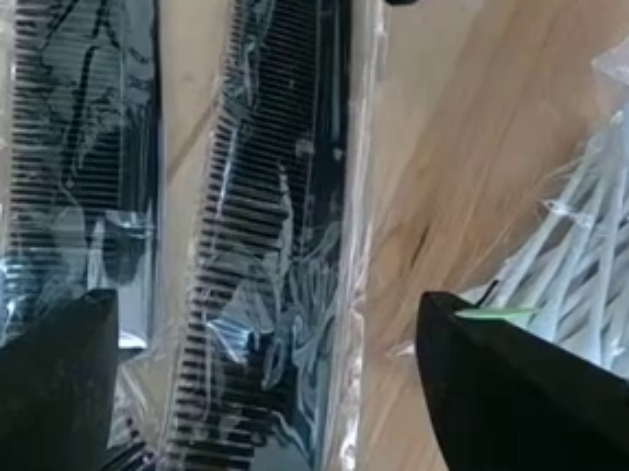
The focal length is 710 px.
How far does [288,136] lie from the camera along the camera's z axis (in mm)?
156

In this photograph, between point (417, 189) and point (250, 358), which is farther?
point (417, 189)

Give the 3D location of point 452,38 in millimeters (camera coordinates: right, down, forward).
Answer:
(34, -49, 182)

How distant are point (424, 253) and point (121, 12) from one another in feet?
0.28

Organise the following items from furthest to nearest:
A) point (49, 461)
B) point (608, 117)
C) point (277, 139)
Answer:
point (608, 117)
point (277, 139)
point (49, 461)

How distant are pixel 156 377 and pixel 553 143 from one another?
0.374 ft

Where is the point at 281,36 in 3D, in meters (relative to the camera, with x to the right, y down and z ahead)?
(-0.008, -0.046, 0.161)

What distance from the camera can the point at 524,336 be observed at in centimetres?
9.4

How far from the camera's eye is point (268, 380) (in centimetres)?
14.1

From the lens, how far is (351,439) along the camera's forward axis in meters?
0.15

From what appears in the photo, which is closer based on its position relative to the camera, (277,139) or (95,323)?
(95,323)

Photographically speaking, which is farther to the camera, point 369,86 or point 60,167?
point 369,86

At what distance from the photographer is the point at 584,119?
0.627 feet

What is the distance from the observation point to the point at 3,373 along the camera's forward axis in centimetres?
7.2

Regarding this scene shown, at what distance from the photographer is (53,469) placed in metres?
0.07

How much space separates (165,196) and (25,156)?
0.03m

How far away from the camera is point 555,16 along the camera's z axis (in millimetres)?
197

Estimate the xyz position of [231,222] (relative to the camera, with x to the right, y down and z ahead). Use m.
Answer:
(-0.018, -0.003, 0.146)

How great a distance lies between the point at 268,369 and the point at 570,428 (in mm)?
76

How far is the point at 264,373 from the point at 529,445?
6.8cm

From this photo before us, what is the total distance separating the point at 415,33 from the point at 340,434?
9.7 cm

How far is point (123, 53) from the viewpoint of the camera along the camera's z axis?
0.14 m

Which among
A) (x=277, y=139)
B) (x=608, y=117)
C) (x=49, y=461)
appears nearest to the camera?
(x=49, y=461)
